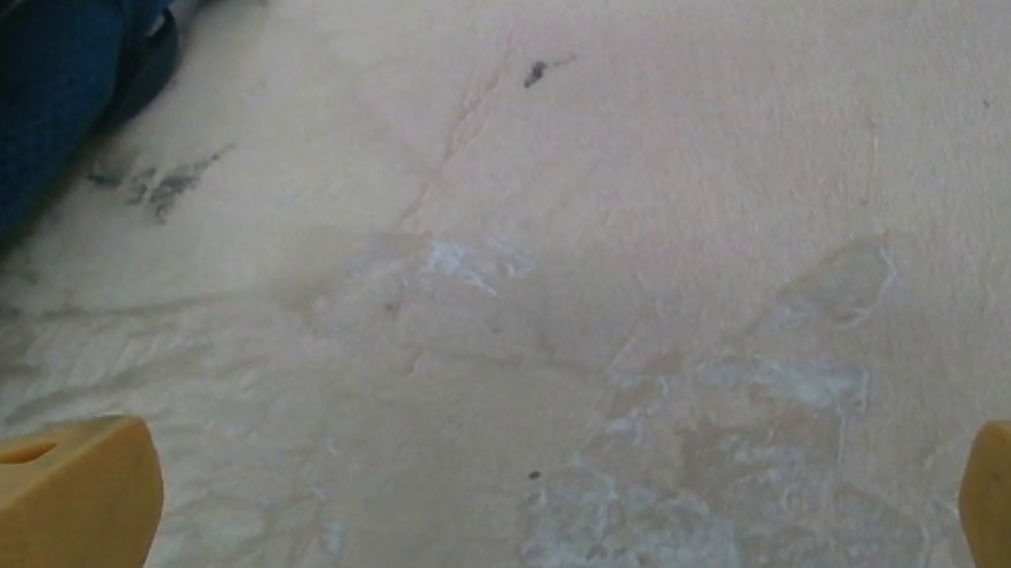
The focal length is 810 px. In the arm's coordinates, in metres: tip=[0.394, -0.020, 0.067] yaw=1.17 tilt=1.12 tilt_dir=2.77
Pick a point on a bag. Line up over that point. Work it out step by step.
Bag: pixel (15, 76)
Spot straight below the gripper: (583, 560)
Error right in the picture: about -0.129 m
Error up in the picture: about 0.100 m
Picture right, in the arm's axes = (cos(yaw), sin(yaw)) = (cos(1.17), sin(1.17)) = (0.390, 0.921)
Picture up, in the arm's axes = (-sin(yaw), cos(yaw)) = (-0.921, 0.390)
Move = error right * picture right + error up * picture up = -0.129 * (0.390, 0.921) + 0.100 * (-0.921, 0.390) = (-0.142, -0.080) m
New position = tip + move = (0.394, -0.020) + (-0.142, -0.080) = (0.252, -0.100) m
Length of the move = sqrt((-0.142)^2 + (-0.080)^2) = 0.163 m
Lined up before the move (within 0.02 m)? 0.163 >= 0.02, so no
